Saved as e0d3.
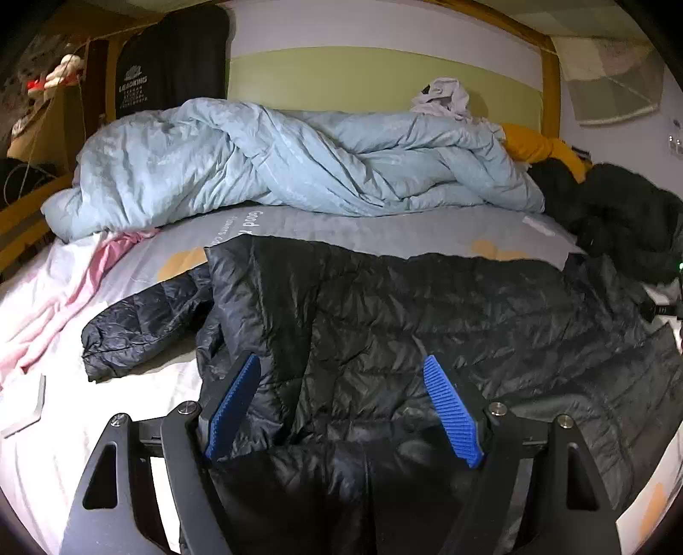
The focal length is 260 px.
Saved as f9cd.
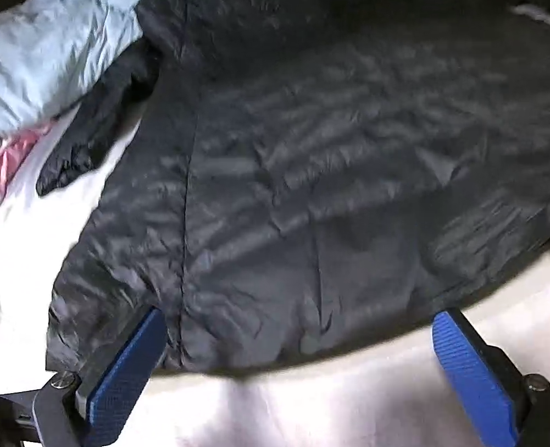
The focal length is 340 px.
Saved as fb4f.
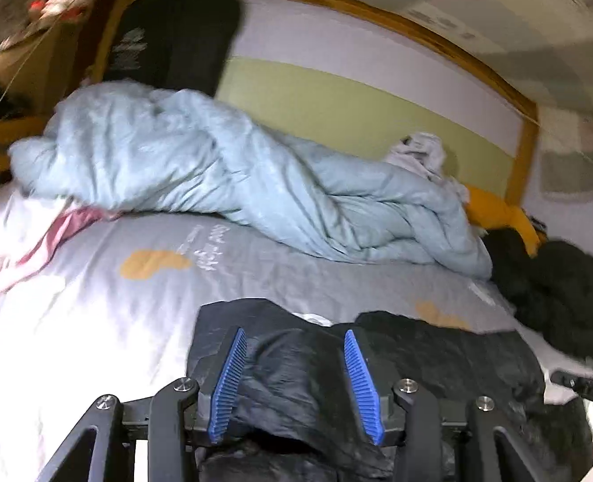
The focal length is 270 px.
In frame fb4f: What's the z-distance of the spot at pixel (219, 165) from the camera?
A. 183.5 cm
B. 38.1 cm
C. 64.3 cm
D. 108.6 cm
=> C
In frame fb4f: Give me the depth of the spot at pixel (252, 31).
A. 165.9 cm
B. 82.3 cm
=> B
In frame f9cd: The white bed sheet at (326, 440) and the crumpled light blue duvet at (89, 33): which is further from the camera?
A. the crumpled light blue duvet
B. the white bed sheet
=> A
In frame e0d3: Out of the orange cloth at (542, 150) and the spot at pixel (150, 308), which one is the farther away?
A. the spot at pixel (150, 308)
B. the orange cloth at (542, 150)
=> B
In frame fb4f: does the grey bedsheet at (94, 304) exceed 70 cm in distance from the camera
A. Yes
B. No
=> B
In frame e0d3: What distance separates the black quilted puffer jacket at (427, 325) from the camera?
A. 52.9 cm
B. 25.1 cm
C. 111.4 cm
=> B
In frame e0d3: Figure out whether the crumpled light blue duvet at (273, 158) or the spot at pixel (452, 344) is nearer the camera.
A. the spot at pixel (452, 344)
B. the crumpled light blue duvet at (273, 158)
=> A
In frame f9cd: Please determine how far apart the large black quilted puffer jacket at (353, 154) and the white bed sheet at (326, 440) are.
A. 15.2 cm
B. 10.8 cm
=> A
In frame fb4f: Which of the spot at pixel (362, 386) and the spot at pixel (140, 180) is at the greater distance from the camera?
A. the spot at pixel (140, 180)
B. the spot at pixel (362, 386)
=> A
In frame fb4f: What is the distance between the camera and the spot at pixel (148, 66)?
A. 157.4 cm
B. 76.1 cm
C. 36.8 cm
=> B
